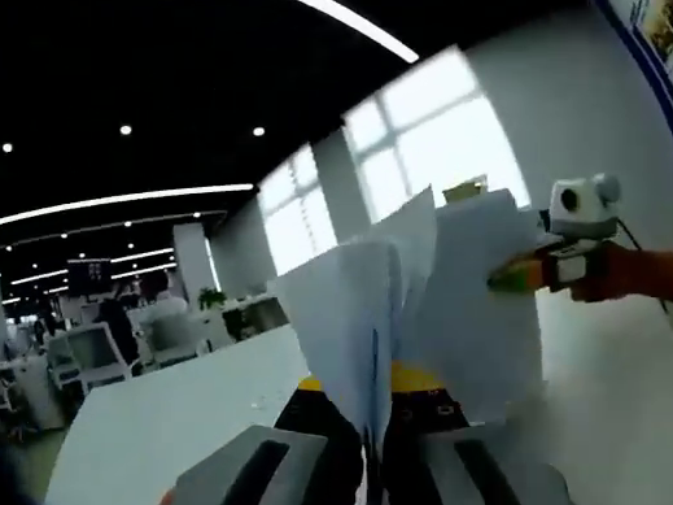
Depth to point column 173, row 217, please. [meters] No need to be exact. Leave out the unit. 4.8
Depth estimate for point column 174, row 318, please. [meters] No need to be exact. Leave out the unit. 1.9
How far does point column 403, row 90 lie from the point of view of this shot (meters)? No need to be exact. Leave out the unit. 2.5
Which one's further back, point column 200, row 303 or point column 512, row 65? point column 200, row 303
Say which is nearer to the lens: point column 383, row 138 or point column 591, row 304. point column 591, row 304
